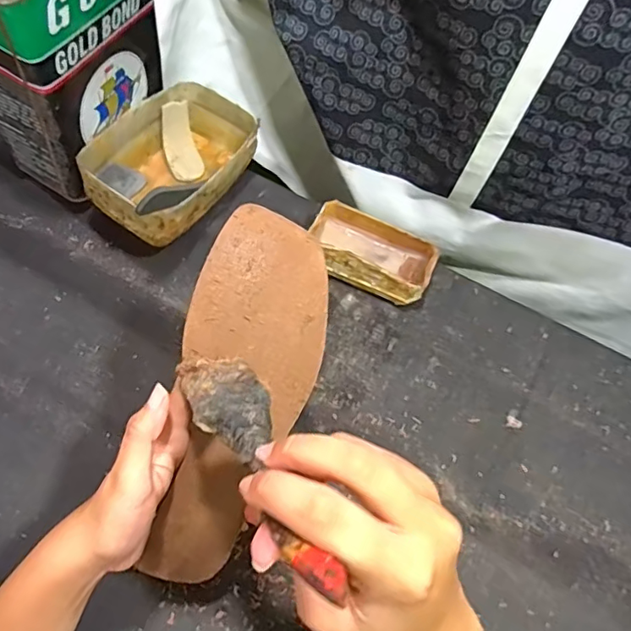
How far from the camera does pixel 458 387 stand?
544mm

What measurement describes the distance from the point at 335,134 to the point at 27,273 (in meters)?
0.408

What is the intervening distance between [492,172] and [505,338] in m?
0.209

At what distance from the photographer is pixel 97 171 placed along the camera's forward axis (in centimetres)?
54.3

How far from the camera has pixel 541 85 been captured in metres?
0.562

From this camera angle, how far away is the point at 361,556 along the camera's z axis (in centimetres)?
19.6

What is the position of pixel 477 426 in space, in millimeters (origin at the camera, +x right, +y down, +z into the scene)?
(148, 103, 534)

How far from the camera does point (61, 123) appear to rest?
0.471 meters

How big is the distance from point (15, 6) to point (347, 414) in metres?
0.440

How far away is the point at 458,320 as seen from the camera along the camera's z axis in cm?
57.2

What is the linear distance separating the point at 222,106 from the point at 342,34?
0.534ft

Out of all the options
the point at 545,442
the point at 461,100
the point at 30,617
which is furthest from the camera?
the point at 461,100

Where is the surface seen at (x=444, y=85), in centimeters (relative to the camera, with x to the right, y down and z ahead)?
(13.8, -25.1, 60.5)

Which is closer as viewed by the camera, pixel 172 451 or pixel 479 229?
pixel 172 451

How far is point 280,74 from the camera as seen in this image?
0.775m

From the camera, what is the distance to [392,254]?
0.581 metres

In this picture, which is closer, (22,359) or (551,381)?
(22,359)

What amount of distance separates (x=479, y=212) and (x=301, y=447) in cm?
57.7

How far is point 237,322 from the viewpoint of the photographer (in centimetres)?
31.8

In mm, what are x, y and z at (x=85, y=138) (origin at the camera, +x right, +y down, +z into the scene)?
(-226, -174, 505)

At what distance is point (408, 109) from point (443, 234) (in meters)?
0.181

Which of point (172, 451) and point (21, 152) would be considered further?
point (21, 152)

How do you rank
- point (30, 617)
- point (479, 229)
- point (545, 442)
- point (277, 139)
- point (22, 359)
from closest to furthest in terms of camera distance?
point (30, 617)
point (22, 359)
point (545, 442)
point (479, 229)
point (277, 139)
